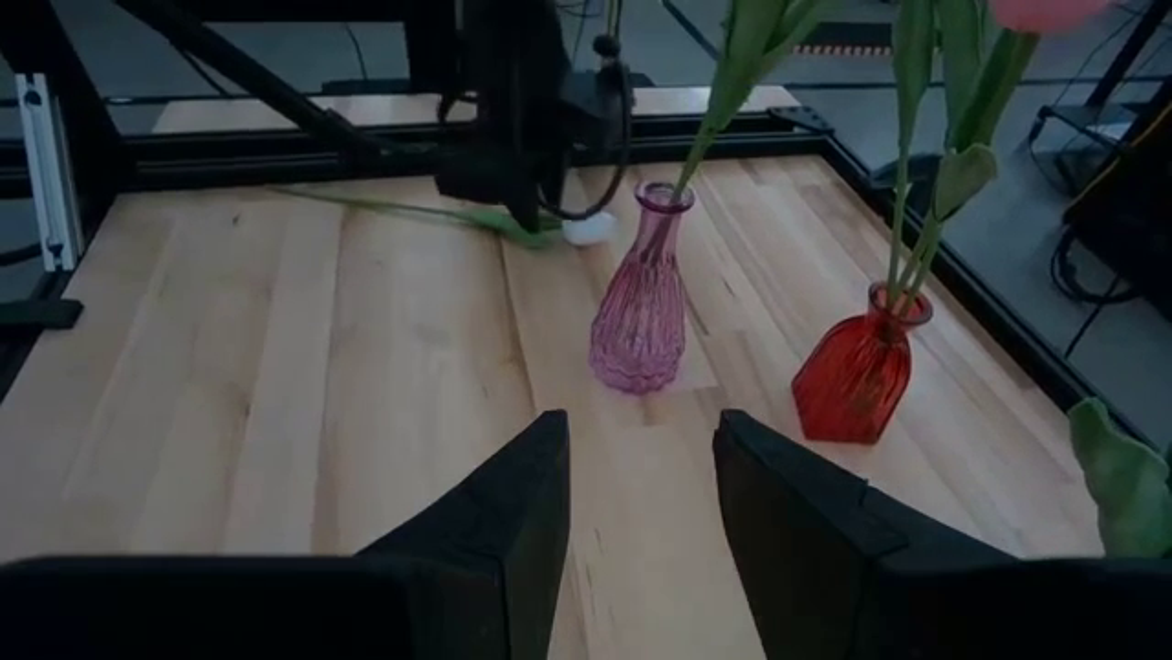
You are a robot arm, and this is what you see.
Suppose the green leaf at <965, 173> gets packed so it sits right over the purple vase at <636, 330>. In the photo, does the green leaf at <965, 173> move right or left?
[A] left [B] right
A
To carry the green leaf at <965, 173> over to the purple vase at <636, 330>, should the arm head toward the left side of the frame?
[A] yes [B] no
A
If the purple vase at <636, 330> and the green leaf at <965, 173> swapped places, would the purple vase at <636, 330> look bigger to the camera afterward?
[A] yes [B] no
A
